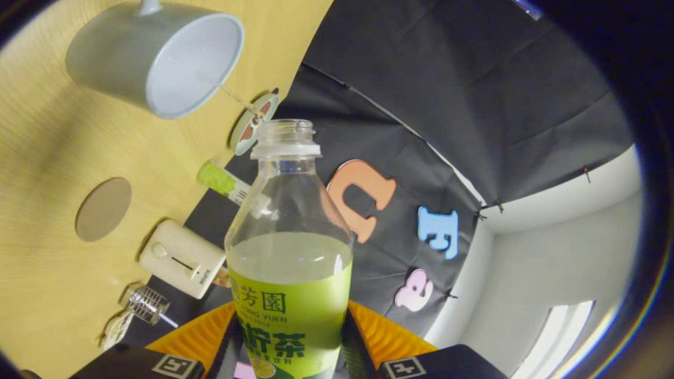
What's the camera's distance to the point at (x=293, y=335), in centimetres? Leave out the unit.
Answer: 8.7
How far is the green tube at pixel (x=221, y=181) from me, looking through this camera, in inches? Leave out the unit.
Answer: 19.0
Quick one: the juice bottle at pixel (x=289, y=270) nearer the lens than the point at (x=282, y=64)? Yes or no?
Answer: Yes
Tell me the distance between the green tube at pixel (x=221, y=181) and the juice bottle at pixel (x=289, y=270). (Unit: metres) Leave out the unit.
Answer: 0.465
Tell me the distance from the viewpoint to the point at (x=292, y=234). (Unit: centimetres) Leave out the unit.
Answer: 9.2
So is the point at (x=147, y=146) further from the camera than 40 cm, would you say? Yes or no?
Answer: No
